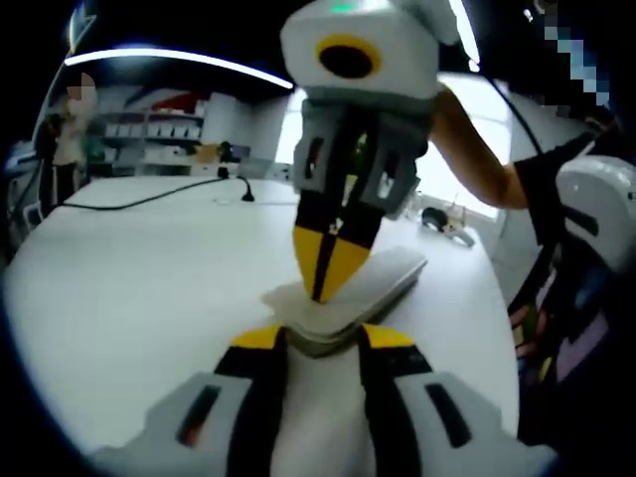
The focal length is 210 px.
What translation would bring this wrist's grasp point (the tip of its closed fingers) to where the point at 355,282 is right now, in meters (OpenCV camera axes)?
(0.028, -0.012, 0.044)

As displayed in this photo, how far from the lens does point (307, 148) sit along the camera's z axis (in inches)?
4.77

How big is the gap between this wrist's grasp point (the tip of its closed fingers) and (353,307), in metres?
0.03

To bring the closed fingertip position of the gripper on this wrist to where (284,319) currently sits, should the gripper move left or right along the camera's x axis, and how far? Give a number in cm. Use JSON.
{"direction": "left", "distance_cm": 2.1}

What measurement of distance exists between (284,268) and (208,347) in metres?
0.13

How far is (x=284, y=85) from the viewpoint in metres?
3.30

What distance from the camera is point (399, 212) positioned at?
109 millimetres

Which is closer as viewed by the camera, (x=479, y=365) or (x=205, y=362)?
(x=205, y=362)

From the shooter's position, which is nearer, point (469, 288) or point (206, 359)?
point (206, 359)

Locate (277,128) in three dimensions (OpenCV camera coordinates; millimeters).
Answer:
(-991, -2311, 3956)

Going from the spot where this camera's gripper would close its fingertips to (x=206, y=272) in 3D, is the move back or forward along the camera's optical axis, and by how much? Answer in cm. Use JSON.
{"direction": "forward", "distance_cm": 4.8}

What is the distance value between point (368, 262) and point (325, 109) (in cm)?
15.4

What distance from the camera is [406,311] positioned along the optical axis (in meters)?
0.18

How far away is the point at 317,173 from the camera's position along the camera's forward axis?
121 millimetres

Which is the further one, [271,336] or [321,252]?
[321,252]

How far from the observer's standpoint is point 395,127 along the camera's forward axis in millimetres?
102

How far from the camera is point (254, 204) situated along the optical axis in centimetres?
50.2

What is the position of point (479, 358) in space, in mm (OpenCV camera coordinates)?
(137, 107, 120)

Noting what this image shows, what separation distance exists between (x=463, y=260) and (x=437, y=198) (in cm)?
211.5

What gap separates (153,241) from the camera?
7.48 inches

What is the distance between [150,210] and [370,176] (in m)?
0.39

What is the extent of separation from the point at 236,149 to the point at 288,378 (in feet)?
11.66

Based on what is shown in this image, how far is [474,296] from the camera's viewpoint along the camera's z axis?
0.24 m

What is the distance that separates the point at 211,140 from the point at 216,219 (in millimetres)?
4783

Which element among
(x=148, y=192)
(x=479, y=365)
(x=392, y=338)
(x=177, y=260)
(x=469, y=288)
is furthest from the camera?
(x=148, y=192)

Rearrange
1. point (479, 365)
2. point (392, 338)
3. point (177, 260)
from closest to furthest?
1. point (392, 338)
2. point (479, 365)
3. point (177, 260)

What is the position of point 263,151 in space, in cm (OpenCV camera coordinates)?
(-135.4, -191.3, 427.1)
